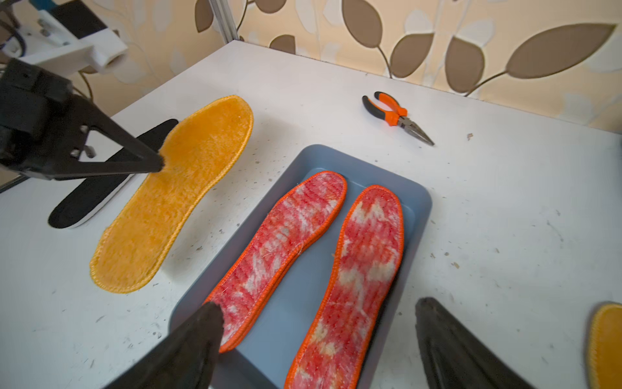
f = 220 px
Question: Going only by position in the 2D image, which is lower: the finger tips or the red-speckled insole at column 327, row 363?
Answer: The red-speckled insole at column 327, row 363

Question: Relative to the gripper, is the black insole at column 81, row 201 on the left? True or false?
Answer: True

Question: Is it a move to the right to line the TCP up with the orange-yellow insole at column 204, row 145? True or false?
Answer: False

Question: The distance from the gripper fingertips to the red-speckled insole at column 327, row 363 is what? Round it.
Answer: ~14 cm

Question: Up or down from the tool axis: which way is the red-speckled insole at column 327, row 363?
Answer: Down

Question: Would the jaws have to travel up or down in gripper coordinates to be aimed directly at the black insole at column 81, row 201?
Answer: Down

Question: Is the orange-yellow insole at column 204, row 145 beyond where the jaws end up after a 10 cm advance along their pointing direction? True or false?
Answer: True

